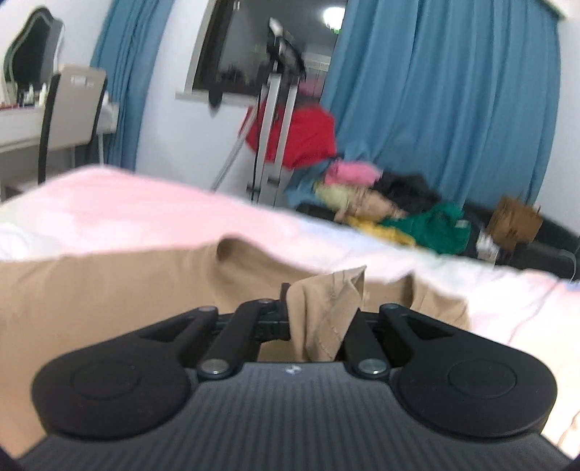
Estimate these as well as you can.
Q: From where this photo was taken, how far away is the brown paper bag at (x=514, y=220) (mm)? Number only.
A: 1094
Q: From where this photo was taken, how far away is the red garment at (x=301, y=138) (mm)? Number only.
A: 1039
Q: From where this photo was taken, how far away is the shirt at (x=109, y=290) (mm)? Number only.
A: 178
Q: From where this photo was taken, how far away is the surface at (x=476, y=297) (mm)? Number only.
A: 316
